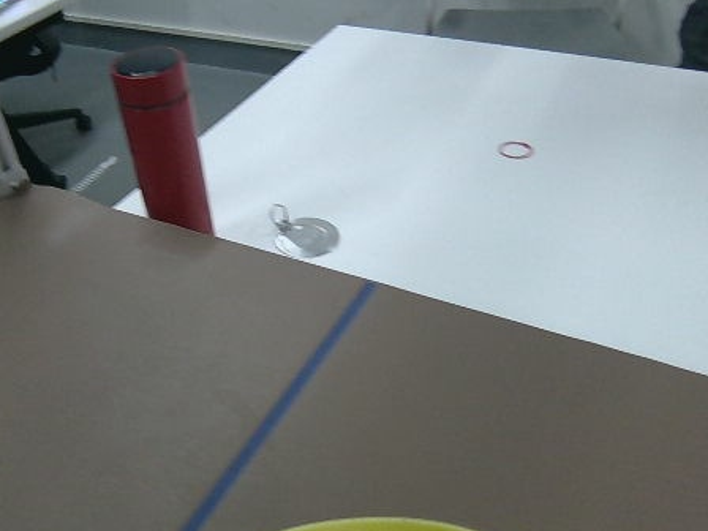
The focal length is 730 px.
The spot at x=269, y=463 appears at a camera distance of 17.8 inches.
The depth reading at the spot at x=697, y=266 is 26.5 inches.
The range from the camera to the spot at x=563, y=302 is 24.6 inches.
